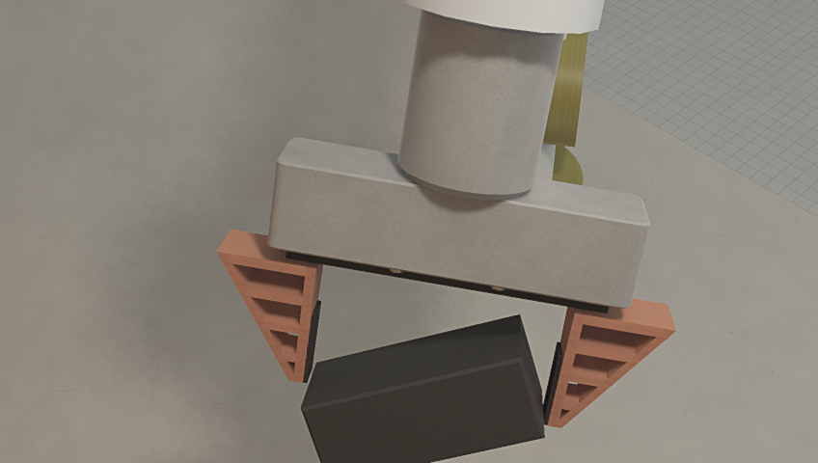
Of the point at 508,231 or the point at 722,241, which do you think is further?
the point at 722,241

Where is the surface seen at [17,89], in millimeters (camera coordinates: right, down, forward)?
(-350, -127, 1025)

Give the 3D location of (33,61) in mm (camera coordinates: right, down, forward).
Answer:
(-346, -157, 1055)

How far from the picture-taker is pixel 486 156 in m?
0.35

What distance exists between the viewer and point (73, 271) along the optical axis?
862 mm

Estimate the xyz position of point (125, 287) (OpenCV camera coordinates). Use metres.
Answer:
(-0.210, 0.042, 0.850)

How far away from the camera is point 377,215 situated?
36.7cm

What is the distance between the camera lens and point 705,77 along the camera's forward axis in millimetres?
2474

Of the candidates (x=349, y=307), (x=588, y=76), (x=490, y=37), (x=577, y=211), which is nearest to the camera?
(x=490, y=37)

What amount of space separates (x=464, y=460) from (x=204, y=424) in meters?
0.17

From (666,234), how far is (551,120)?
0.517 feet

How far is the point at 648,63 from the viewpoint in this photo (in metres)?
2.51

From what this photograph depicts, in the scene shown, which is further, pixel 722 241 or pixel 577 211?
pixel 722 241

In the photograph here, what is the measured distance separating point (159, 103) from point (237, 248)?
65.4 cm

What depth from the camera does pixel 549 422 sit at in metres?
0.40

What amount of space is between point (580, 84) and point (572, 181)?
0.377ft

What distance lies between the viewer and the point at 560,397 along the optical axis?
15.48 inches

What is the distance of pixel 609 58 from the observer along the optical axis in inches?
99.48

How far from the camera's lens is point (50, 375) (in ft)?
2.60

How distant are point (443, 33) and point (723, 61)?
7.543 feet

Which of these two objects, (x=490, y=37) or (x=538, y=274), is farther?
(x=538, y=274)

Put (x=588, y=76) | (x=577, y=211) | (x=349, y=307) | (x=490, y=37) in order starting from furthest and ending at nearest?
1. (x=588, y=76)
2. (x=349, y=307)
3. (x=577, y=211)
4. (x=490, y=37)

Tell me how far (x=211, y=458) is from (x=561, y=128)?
1.070 feet
